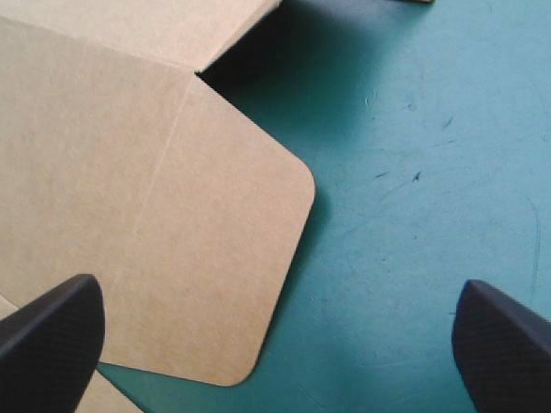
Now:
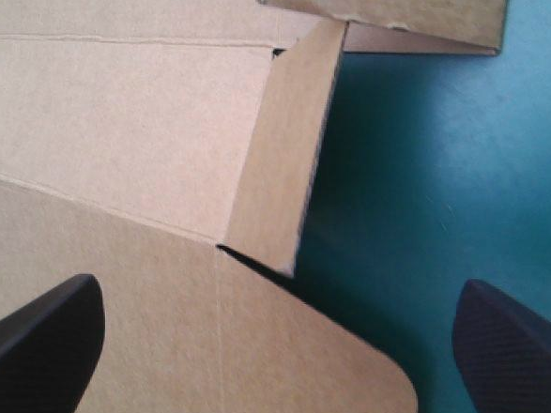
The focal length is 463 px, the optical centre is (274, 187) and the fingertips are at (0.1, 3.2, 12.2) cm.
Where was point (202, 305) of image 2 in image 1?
[160, 123]
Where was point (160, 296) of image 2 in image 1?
[121, 118]
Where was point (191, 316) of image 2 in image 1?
[144, 135]
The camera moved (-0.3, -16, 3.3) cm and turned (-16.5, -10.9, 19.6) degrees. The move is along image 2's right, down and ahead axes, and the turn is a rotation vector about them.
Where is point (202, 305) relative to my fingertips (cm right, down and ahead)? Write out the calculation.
Same point in image 1: (160, 123)
Lens distortion: small
Corrected for the turn = (160, 123) rotated by (16.5, 10.9, -19.6) degrees = (206, 15)
Parallax in y = 15 − 305 = -290 px
Pixels from centre = 15 − 187 = -172 px
Depth = (focal length × move down − pixels from centre × move ahead) ÷ parallax = (463 × (-16) − (-172) × 3.3) ÷ (-290) = (-7408 − (-567.6)) ÷ (-290) = -6840.4 ÷ (-290) = 23.6 cm
Right of the camera = (x − centre x) × depth ÷ focal length = (202 − 274) × 23.6 ÷ 463 = -3.7 cm
Down from the camera = (y − centre y) × depth ÷ focal length = (305 − 187) × 23.6 ÷ 463 = 6.0 cm
From the fingertips = (right, down, depth) − fingertips = (-3.7, 6.0, 23.6) − (0.1, 3.2, 12.2) = (-3.8, 2.8, 11.4) cm
Between the fingers? no
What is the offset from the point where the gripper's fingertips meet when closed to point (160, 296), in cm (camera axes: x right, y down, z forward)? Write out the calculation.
Same point in image 1: (121, 118)
Lens distortion: small
Corrected for the turn = (121, 118) rotated by (16.5, 10.9, -19.6) degrees = (168, 25)
Parallax in y = 25 − 296 = -271 px
Pixels from centre = 25 − 187 = -162 px
Depth = (focal length × move down − pixels from centre × move ahead) ÷ parallax = (463 × (-16) − (-162) × 3.3) ÷ (-271) = (-7408 − (-534.6)) ÷ (-271) = -6873.4 ÷ (-271) = 25.4 cm
Right of the camera = (x − centre x) × depth ÷ focal length = (160 − 274) × 25.4 ÷ 463 = -6.3 cm
Down from the camera = (y − centre y) × depth ÷ focal length = (296 − 187) × 25.4 ÷ 463 = 6.0 cm
From the fingertips = (right, down, depth) − fingertips = (-6.3, 6.0, 25.4) − (0.1, 3.2, 12.2) = (-6.4, 2.8, 13.2) cm
Between the fingers? no
